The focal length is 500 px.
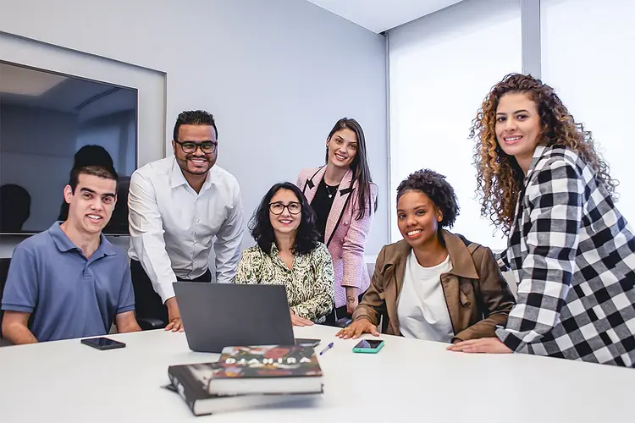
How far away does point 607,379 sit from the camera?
3.39 feet

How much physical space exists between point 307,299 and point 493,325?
76 cm

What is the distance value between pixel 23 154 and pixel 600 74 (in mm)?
3310

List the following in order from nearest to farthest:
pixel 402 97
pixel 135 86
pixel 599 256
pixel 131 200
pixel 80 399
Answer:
pixel 80 399 → pixel 599 256 → pixel 131 200 → pixel 135 86 → pixel 402 97

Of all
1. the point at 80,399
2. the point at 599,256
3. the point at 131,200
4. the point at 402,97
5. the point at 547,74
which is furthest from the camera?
the point at 402,97

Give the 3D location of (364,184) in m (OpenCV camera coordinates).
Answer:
(0.23, -0.13, 2.50)

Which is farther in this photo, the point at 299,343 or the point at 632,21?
the point at 632,21

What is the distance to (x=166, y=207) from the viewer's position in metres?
2.31

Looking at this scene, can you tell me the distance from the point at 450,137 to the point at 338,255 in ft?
6.35

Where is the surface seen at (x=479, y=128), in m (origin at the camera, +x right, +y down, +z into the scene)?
(0.56, -0.29, 1.74)

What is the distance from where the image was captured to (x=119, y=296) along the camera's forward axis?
187 cm

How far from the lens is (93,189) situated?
6.06ft

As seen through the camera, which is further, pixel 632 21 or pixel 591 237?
pixel 632 21

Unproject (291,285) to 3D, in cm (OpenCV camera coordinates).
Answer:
(-11, 30, 205)

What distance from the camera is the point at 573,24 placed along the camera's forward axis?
10.9 ft

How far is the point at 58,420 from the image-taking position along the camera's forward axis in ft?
2.69

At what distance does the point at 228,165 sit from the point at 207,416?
2.44 m

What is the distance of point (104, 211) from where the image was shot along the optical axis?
183 cm

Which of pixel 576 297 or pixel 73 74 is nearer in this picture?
pixel 576 297

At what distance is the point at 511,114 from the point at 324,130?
2.46 meters

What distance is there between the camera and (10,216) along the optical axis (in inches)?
89.2

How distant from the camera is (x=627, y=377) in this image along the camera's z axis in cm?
104

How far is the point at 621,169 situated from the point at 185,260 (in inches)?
105
